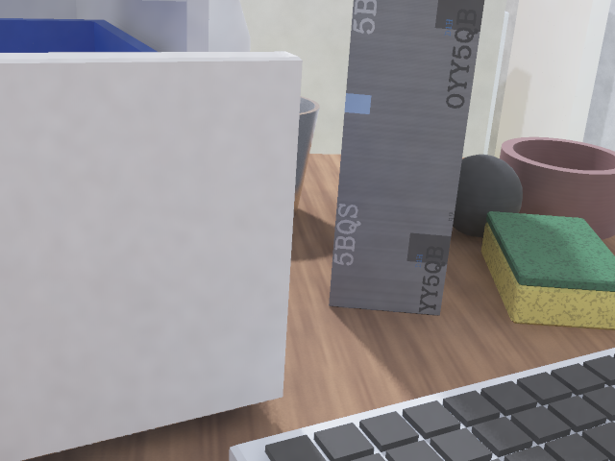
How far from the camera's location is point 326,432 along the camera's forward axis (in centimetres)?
27.6

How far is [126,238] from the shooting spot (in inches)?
9.79

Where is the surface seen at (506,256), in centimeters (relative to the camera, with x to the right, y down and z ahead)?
(10.9, 1.5, 41.5)

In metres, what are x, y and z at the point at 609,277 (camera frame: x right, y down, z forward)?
(0.157, 0.024, 0.390)

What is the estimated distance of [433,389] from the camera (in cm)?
33.6

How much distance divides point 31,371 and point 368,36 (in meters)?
0.20

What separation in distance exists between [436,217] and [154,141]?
180mm

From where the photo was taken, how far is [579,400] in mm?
304

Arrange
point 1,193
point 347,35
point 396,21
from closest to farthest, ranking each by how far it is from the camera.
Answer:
1. point 1,193
2. point 396,21
3. point 347,35

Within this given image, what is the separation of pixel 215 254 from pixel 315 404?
0.09 m

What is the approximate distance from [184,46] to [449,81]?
0.423 feet

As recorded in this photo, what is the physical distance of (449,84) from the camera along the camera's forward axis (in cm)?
35.5

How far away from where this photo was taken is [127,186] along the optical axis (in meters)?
0.24

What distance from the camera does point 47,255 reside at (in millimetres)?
239

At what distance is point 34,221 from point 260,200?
74mm

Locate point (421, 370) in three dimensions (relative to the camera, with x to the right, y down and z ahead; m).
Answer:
(0.053, 0.065, 0.351)

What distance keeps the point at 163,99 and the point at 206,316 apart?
8.0 cm

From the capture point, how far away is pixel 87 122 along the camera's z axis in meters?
0.23

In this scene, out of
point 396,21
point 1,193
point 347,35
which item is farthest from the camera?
point 347,35

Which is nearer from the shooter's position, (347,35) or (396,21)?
(396,21)

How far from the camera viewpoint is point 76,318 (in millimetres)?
251
